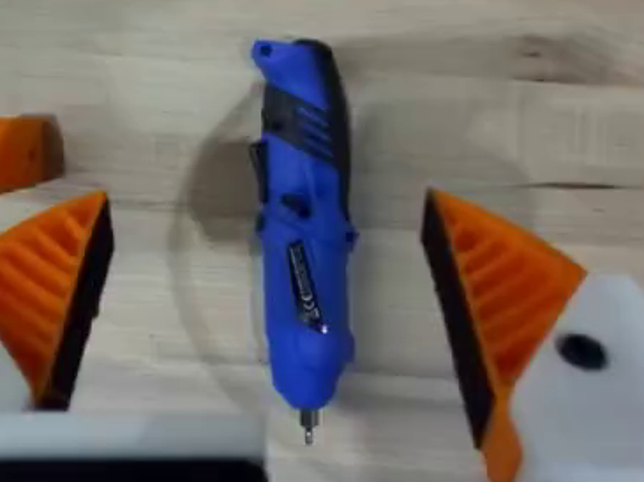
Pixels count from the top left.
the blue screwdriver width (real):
5.1 centimetres
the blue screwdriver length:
21.4 centimetres
